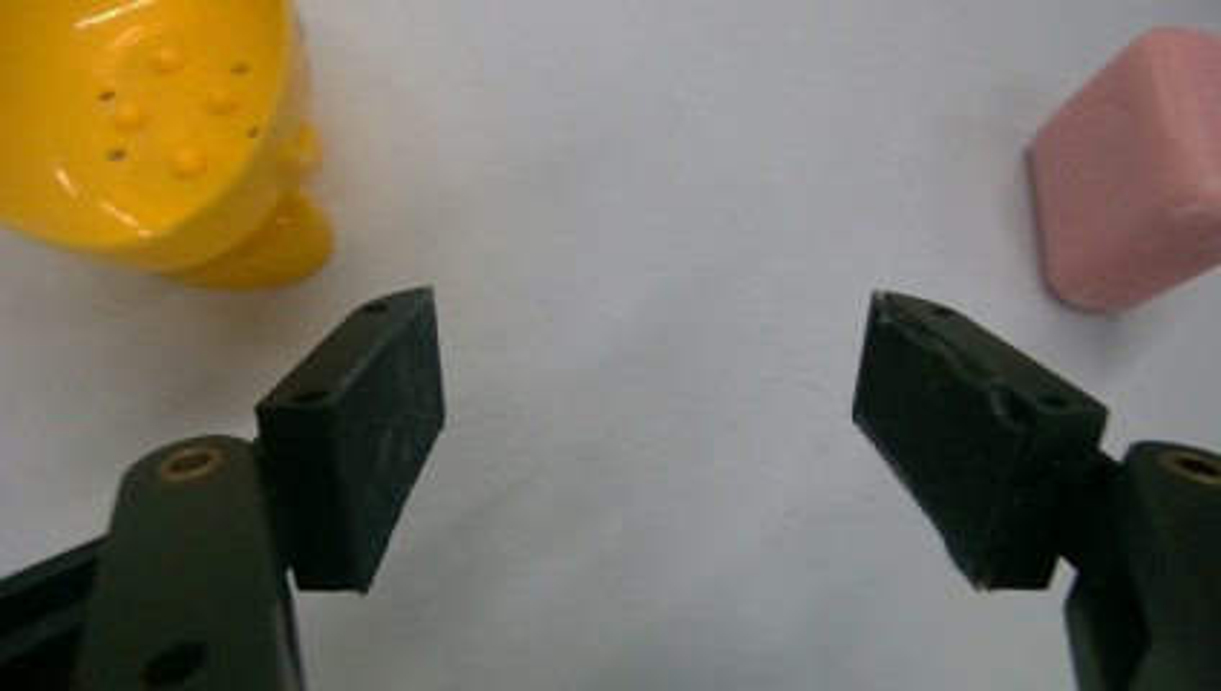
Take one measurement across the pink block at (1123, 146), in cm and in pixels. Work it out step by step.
Physical size ≈ 8.3 cm
Endpoints: (1123, 50), (1123, 309)
Size in pixels = 309 - 50 = 259 px
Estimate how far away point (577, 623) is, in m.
0.140
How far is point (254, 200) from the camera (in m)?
0.128
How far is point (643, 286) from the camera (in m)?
0.183
